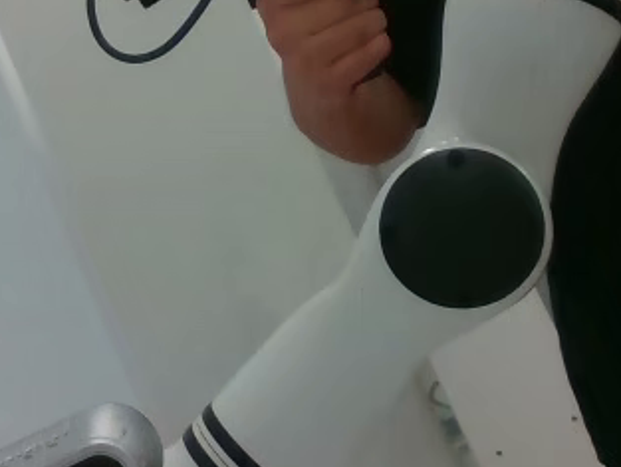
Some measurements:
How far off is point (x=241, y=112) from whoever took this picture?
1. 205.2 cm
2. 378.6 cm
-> 1. 205.2 cm
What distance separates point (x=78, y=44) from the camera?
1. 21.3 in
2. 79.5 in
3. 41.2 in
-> 2. 79.5 in
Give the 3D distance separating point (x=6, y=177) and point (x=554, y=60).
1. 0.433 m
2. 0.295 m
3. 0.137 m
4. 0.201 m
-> 1. 0.433 m
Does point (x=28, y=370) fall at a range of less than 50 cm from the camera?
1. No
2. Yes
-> 1. No
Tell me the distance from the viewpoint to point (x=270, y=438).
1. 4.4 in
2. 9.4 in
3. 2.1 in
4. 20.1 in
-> 4. 20.1 in
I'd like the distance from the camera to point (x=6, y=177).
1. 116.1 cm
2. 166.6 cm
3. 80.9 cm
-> 3. 80.9 cm
